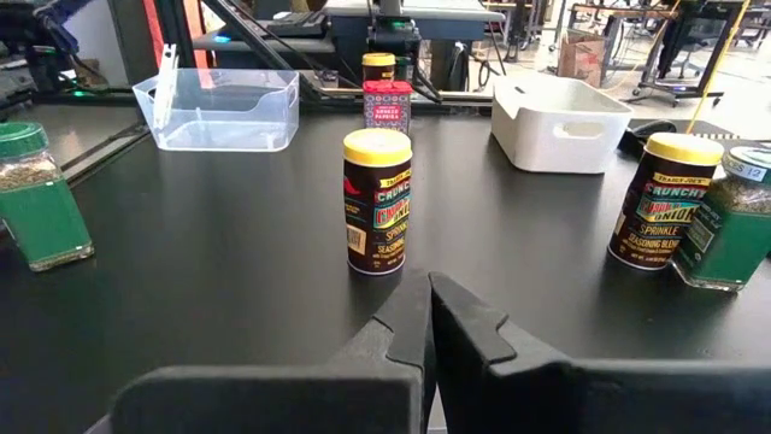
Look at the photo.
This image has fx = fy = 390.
Q: If we keep only the pixel columns to the left of the yellow-lidded jar at (376,146)'s center, is the green-lidded jar at (41,216)'s center kept? Return JSON.
A: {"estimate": "yes"}
Q: To widen the gap between the yellow-lidded jar at (376,146) and the green-lidded jar at (41,216) by nudging only the green-lidded jar at (41,216), which side of the green-lidded jar at (41,216) do you touch, right or left, in the camera's view? Return JSON.
A: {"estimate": "right"}
Q: If this photo were flipped upside down, would the green-lidded jar at (41,216) appear above the yellow-lidded jar at (376,146)? Return JSON.
A: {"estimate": "yes"}
